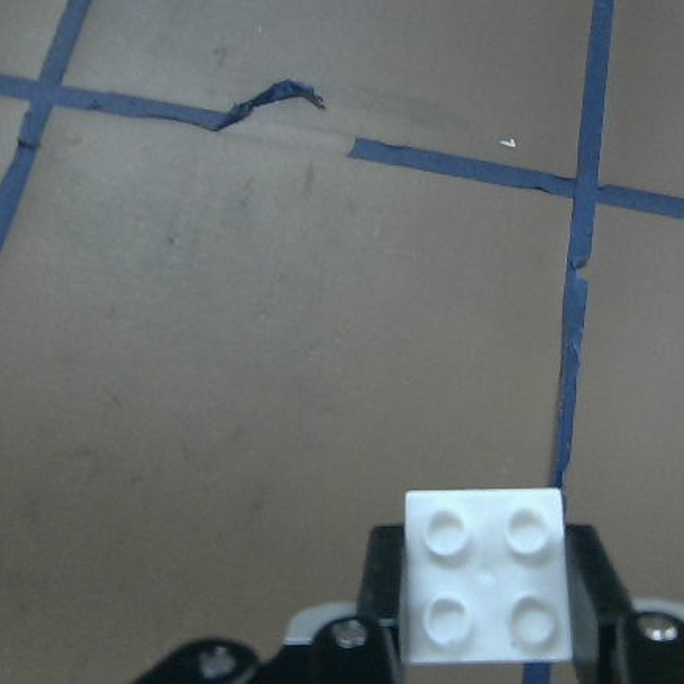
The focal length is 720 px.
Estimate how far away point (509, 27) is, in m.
0.342
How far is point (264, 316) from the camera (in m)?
0.291
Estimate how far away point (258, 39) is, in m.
0.330
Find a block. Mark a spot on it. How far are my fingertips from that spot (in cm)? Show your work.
Where the fingertips would meet: pixel (484, 575), depth: about 16.0 cm
Block: pixel (486, 591), depth: about 13.6 cm
Forward = object depth - fingertip depth = 13.6 - 16.0 = -2.4 cm
Right of the fingertips: about -0.1 cm
Down from the fingertips: about -0.6 cm
Total distance = sqrt(forward^2 + right^2 + down^2) = sqrt((-2.4)^2 + (-0.1)^2 + (-0.6)^2) = 2.5 cm
